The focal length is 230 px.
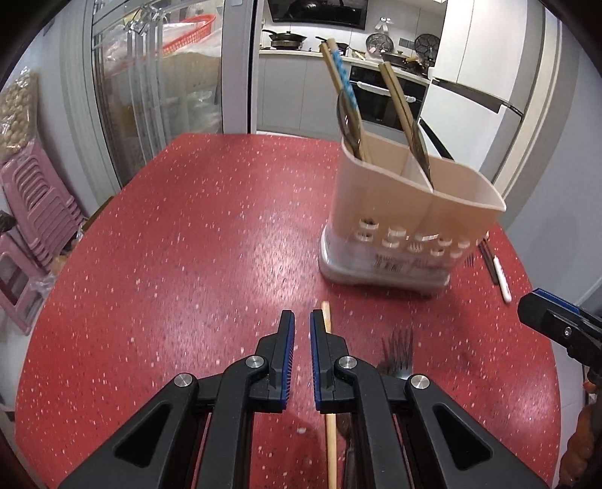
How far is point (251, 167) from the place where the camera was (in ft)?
1.256

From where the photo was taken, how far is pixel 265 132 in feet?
6.233

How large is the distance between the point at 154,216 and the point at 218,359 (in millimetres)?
232

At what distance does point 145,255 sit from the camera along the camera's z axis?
0.238 m

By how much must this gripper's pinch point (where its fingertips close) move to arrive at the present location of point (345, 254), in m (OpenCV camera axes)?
(0.040, -0.037, 0.084)

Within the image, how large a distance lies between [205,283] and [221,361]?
85 millimetres

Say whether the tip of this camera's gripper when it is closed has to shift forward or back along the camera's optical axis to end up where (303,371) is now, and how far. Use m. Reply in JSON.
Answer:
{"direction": "forward", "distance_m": 0.049}

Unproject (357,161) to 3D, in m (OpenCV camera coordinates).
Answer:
(0.036, -0.064, 0.144)

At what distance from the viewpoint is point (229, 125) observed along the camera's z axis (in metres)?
0.492

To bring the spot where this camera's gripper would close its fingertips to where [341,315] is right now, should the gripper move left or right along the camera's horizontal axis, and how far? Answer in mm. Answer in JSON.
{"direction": "right", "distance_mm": 37}

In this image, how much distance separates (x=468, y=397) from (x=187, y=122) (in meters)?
0.899

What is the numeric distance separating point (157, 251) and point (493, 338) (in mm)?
432

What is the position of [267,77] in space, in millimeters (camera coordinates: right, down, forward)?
(-301, -1506, 1507)

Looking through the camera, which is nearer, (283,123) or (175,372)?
(175,372)

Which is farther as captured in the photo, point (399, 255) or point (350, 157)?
point (399, 255)

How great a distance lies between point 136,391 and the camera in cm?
14.2

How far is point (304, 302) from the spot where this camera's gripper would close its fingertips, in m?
0.094

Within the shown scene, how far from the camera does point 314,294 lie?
231 millimetres

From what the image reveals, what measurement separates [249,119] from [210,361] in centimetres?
53.8

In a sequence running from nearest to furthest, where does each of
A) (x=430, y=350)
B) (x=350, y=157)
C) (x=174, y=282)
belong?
1. (x=350, y=157)
2. (x=430, y=350)
3. (x=174, y=282)

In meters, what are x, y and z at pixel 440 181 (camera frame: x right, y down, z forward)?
(0.144, -0.080, 0.206)

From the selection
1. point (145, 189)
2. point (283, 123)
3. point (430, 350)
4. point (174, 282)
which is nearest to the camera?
point (430, 350)

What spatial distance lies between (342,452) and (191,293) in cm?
20.5

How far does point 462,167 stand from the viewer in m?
0.188

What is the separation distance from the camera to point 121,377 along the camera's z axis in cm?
14.5

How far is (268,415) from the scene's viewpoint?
15.2 cm

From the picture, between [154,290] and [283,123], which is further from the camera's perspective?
[283,123]
